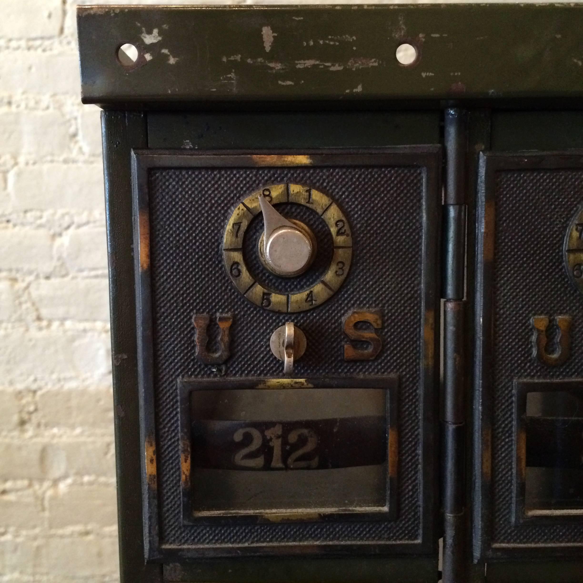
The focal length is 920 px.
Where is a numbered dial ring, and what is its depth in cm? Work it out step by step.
Position in the image: (281, 295)
Opposite edges: (225, 263), (351, 234)
Apparent size = √((351 - 225)² + (263 - 234)²) = 129 px
Real size ≈ 3.9 cm
Distance = focal length × real size / apparent size = 920 × 3.9 / 129 = 27.8 cm
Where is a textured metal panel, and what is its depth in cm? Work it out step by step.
Position in the image: (252, 324)
Opposite edges: (281, 540), (299, 167)
Apparent size = √((299 - 281)² + (540 - 167)²) = 373 px
Real size ≈ 11.4 cm
Distance = focal length × real size / apparent size = 920 × 11.4 / 373 = 28.1 cm
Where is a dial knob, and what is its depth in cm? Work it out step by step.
Position in the image: (285, 243)
Opposite edges: (260, 196), (299, 273)
Apparent size = √((299 - 260)² + (273 - 196)²) = 86 px
Real size ≈ 2.5 cm
Distance = focal length × real size / apparent size = 920 × 2.5 / 86 = 26.7 cm
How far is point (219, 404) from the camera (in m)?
0.287
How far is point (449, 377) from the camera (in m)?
0.286
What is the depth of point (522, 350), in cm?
28.5
